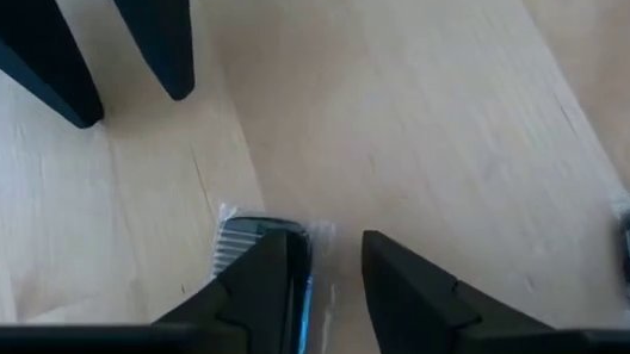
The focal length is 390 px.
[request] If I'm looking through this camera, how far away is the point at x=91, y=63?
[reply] 13.8 cm
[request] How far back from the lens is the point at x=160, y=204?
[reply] 12.4 cm
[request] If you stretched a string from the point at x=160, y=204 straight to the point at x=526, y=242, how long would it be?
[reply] 10.9 cm
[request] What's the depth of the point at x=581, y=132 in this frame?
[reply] 10.9 cm
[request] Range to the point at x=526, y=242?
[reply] 10.7 cm
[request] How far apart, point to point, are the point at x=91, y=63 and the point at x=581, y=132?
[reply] 16.1 cm
